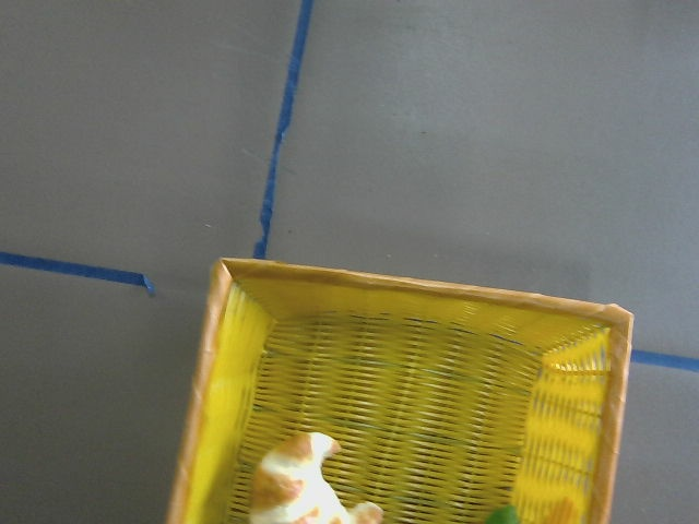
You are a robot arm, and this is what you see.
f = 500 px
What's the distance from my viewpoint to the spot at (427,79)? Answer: It's roughly 42.3 centimetres from the lens.
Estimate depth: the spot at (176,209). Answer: That's 41.5 centimetres.
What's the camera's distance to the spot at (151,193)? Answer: Somewhere near 41.7 centimetres.
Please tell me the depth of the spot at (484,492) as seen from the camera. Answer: It's roughly 38.6 centimetres from the lens.
